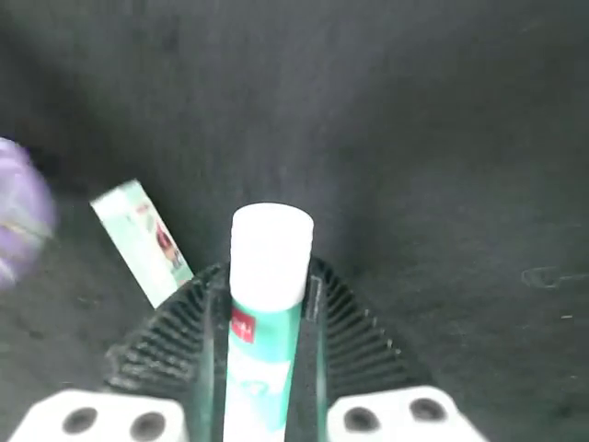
i need the depth for the surface at (483, 105)
Answer in a sentence. The estimated depth of the surface at (483, 105) from the camera is 15.6 centimeters.
Find the depth of the glue stick located at (268, 305). Answer in a sentence. The image puts the glue stick located at (268, 305) at a depth of 12.2 centimeters.
I'd like to know the distance between the surface at (184, 176) and the glue stick located at (268, 305). Answer in a sentence. The surface at (184, 176) and the glue stick located at (268, 305) are 8.5 centimeters apart.
Say the depth of the surface at (294, 115). Answer in a sentence. In this image, the depth of the surface at (294, 115) is roughly 16.8 centimeters.
Please report the distance between the lens and the surface at (349, 246). Answer in a sentence. The distance between the lens and the surface at (349, 246) is 18.0 centimeters.
Quick one: depth of the surface at (560, 264)? Answer in a sentence. The camera depth at the surface at (560, 264) is 16.8 centimeters.
How far is the surface at (412, 120) away from the surface at (483, 105)? Answer in a sentence. Between the surface at (412, 120) and the surface at (483, 105), the distance is 2.6 centimeters.
Looking at this photo, what's the depth of the surface at (48, 82)? Answer in a sentence. The z-distance from the camera to the surface at (48, 82) is 18.1 centimeters.
